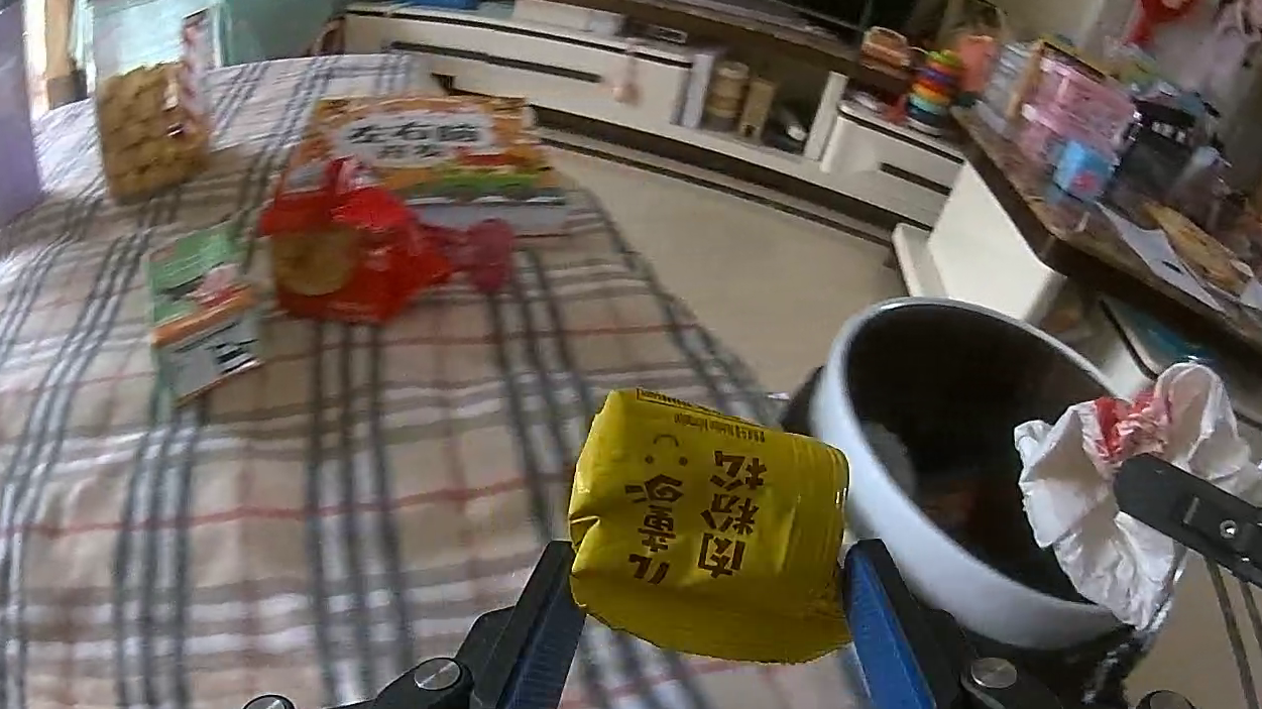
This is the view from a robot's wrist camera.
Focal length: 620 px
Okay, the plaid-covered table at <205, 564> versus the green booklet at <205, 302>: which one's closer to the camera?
plaid-covered table

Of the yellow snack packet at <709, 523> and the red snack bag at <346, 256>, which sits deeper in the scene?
red snack bag

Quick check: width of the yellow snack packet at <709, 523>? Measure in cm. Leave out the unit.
5.1

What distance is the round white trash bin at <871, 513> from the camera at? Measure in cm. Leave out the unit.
22.4

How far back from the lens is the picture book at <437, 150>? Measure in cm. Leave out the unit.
32.3

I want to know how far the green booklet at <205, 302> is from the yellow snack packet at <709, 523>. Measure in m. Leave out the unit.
0.220

